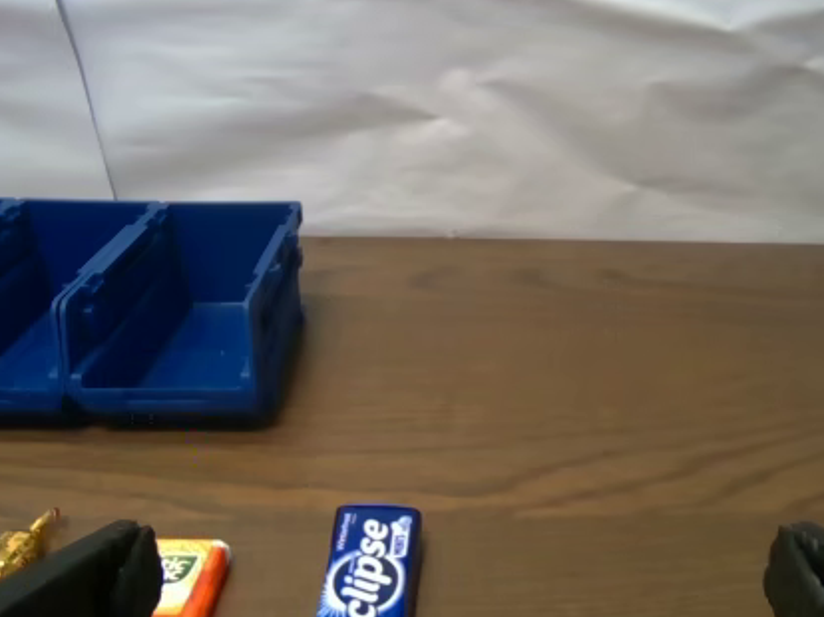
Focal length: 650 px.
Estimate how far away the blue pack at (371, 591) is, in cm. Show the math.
Real span ≈ 3.6 cm
Edge pixels: (324, 587), (413, 596)
Span in pixels = √((413 - 324)² + (596 - 587)²) = 89 px
Depth = focal length · real span / span in pixels = 650 · 3.6 / 89 = 26.3 cm
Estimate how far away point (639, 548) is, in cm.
31.1
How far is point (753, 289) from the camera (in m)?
0.555
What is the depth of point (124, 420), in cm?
36.9
